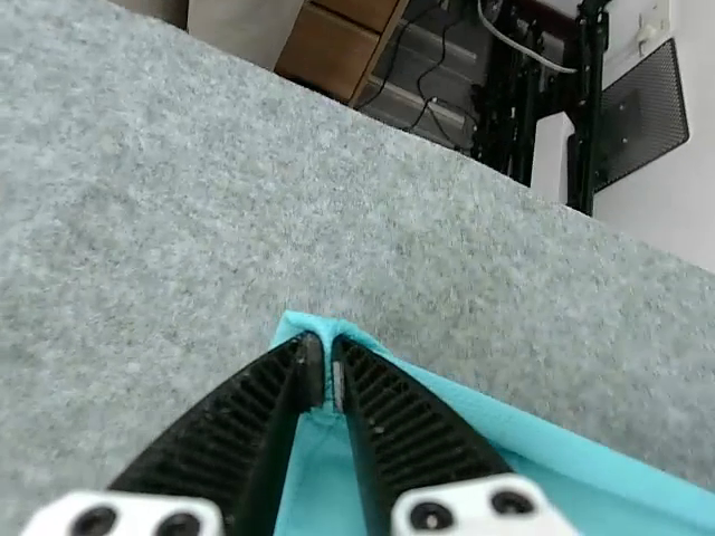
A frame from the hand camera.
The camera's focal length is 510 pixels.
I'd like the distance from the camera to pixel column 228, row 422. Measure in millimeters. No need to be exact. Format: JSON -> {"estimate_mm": 95}
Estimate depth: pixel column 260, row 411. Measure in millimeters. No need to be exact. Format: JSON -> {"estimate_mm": 100}
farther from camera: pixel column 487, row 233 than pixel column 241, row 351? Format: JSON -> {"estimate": true}
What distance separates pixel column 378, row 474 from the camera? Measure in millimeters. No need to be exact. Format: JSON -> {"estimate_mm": 85}
